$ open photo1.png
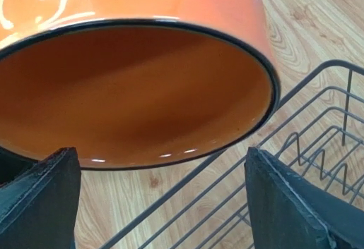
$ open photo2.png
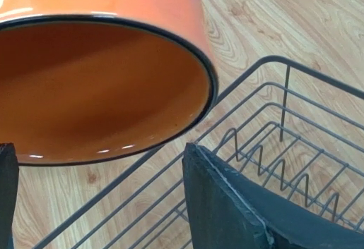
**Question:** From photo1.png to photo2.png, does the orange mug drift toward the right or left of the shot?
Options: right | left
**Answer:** left

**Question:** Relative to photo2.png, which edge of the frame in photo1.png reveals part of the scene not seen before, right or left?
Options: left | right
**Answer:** left

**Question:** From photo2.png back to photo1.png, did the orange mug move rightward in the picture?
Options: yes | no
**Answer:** yes

